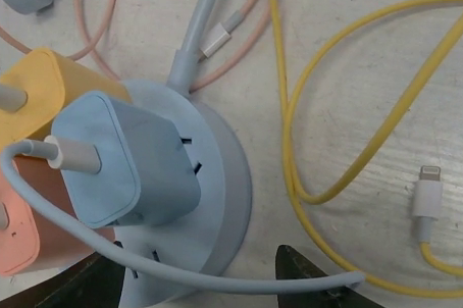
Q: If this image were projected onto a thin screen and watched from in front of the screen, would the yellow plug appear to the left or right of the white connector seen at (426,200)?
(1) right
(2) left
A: (2) left
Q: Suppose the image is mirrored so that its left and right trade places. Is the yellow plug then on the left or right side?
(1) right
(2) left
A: (1) right
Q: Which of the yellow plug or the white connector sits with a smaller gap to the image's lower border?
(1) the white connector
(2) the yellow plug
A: (1) the white connector
